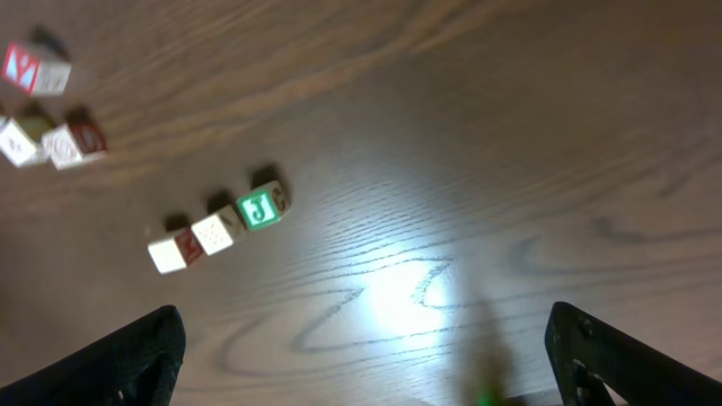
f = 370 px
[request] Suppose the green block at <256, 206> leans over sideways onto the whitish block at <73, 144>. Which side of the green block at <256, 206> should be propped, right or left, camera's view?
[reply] left
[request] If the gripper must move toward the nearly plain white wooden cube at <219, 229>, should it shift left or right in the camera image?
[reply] left
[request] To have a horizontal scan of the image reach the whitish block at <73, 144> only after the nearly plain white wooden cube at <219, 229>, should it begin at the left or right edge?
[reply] right
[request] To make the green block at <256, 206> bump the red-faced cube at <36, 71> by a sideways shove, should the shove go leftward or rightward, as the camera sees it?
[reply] leftward
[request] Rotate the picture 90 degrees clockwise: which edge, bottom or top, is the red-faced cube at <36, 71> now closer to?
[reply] top
